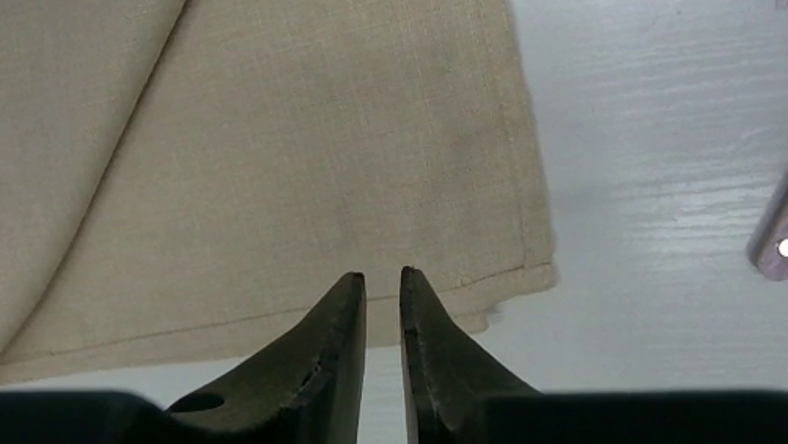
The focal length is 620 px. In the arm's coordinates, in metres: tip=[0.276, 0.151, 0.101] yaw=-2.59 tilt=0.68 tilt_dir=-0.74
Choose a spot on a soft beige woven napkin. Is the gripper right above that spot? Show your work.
Soft beige woven napkin: pixel (209, 79)
Going straight down, the gripper lands at: (437, 213)
Offset right in the image ≈ -0.083 m
Offset up in the image ≈ 0.048 m
Image right, in the arm's axes = (cos(yaw), sin(yaw)) = (cos(-2.59), sin(-2.59)) = (-0.852, -0.524)
Image up, in the arm's axes = (-sin(yaw), cos(yaw)) = (0.524, -0.852)
Move = offset right * image right + offset up * image up = -0.083 * (-0.852, -0.524) + 0.048 * (0.524, -0.852) = (0.096, 0.003) m
Goal = tip + move = (0.276, 0.151) + (0.096, 0.003) = (0.372, 0.154) m
Distance to move = sqrt(0.096^2 + 0.003^2) = 0.096 m
Lined up (within 0.02 m)? 0.096 >= 0.02, so no
